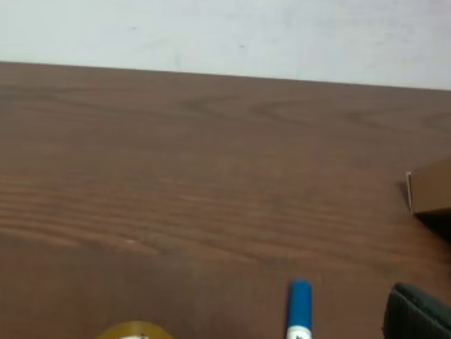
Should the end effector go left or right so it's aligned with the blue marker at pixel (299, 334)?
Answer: Right.
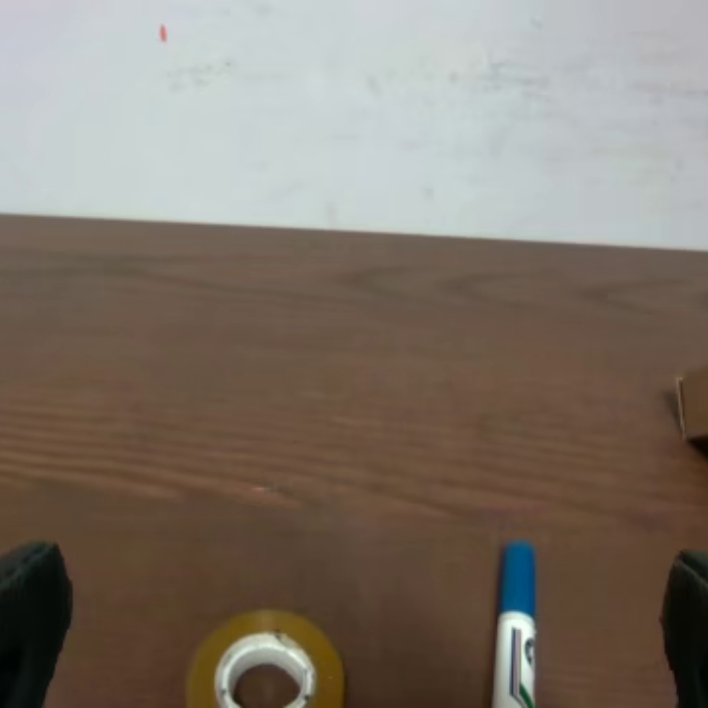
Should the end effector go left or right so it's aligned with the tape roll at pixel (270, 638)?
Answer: Left.
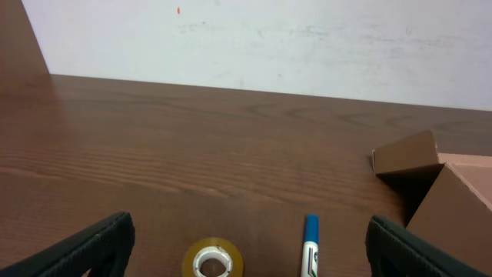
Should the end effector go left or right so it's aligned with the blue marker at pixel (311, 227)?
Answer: Right.
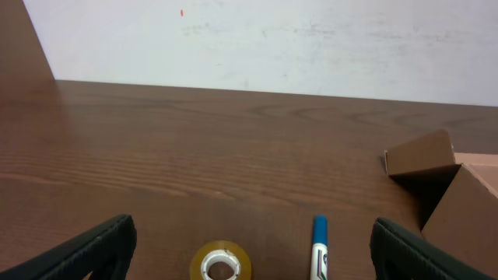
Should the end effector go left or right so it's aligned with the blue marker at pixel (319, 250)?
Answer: Right.
